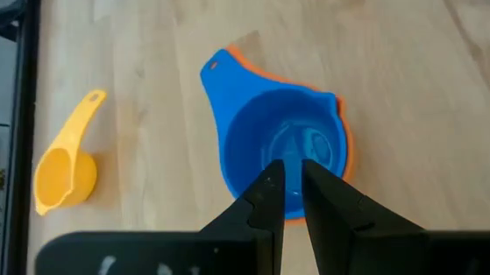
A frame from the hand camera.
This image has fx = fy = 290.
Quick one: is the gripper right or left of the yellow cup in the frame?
right
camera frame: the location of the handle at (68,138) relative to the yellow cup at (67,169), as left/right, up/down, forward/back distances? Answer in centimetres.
right by 1.4 centimeters; up by 3.4 centimeters; back by 1.6 centimeters
